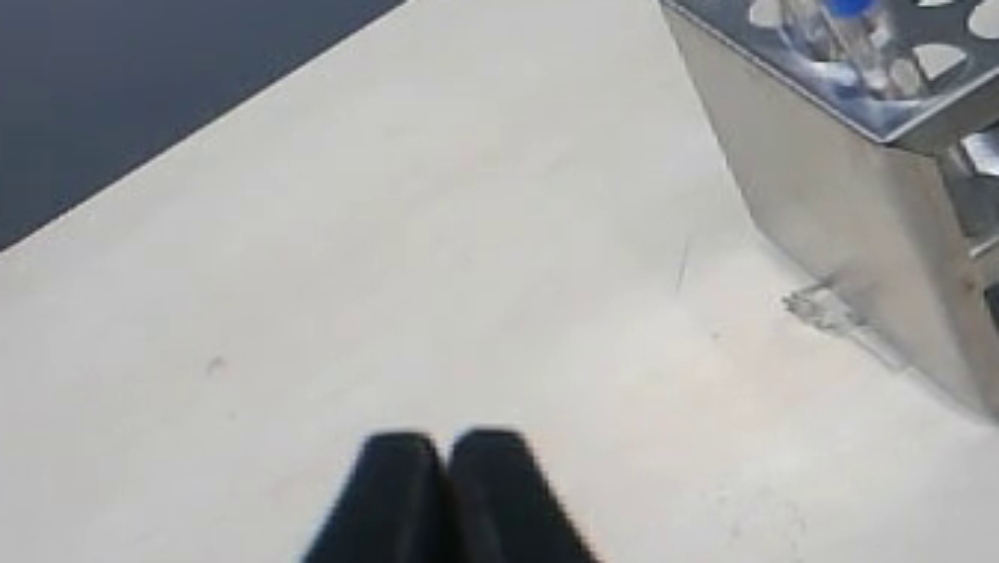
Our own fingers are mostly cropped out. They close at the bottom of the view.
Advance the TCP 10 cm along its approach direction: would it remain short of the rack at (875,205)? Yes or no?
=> yes
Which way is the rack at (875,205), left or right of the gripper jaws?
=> right
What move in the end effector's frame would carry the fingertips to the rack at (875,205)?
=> right: 10.2 cm / down: 5.7 cm / forward: 21.0 cm
